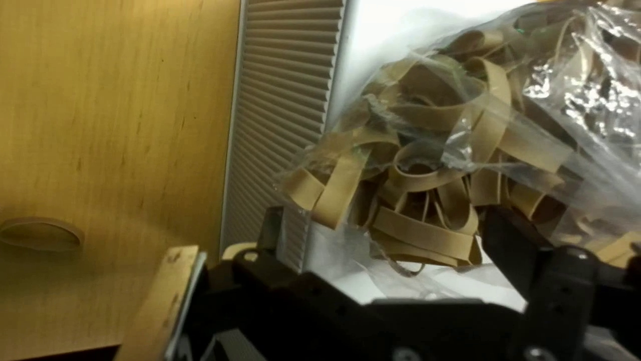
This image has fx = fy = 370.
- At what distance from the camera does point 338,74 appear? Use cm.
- 19 cm, roughly.
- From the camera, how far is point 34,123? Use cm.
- Roughly 27 cm.
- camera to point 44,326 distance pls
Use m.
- 0.31 m.
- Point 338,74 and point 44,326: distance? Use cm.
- It comes to 32 cm.
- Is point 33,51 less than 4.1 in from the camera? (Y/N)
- N
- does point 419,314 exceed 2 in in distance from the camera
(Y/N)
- Y
